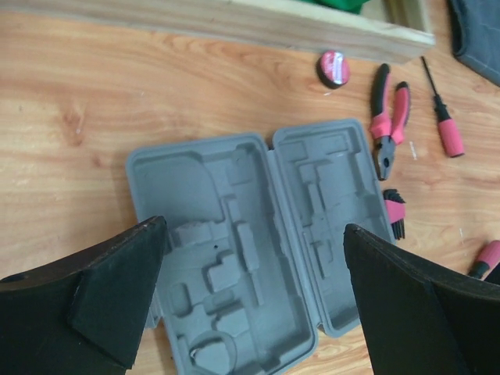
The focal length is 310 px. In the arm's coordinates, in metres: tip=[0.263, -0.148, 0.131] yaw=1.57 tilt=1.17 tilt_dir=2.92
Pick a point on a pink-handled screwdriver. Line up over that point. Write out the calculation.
Pink-handled screwdriver: at (481, 263)
Where the gripper would land: (194, 241)
Gap right in the image ≈ 0.422 m
Gap up in the image ≈ -0.008 m
Image right, in the arm's axes = (cos(yaw), sin(yaw)) = (cos(1.57), sin(1.57)) = (0.001, 1.000)
Image up, in the arm's axes = (-sin(yaw), cos(yaw)) = (-1.000, 0.001)
Move = gap right · image right + gap up · image up = 0.422 · (0.001, 1.000) + (-0.008) · (-1.000, 0.001) = (0.008, 0.422) m
New position = tip + move = (0.263, -0.148) + (0.008, 0.422) = (0.271, 0.274) m
Length of the move = √(0.008² + 0.422²) = 0.422 m
Already lined up (within 0.02 m)? 0.422 ≥ 0.02, so no
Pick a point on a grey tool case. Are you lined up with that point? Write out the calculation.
Grey tool case: at (254, 273)
Where the gripper would land: (194, 241)
Gap right in the image ≈ 0.057 m
Gap up in the image ≈ -0.023 m
Image right, in the arm's axes = (cos(yaw), sin(yaw)) = (cos(1.57), sin(1.57)) = (0.001, 1.000)
Image up, in the arm's axes = (-sin(yaw), cos(yaw)) = (-1.000, 0.001)
Move = gap right · image right + gap up · image up = 0.057 · (0.001, 1.000) + (-0.023) · (-1.000, 0.001) = (0.023, 0.057) m
New position = tip + move = (0.263, -0.148) + (0.023, 0.057) = (0.286, -0.091) m
Length of the move = √(0.023² + 0.057²) = 0.061 m
Lined up (within 0.02 m)? 0.061 ≥ 0.02, so no
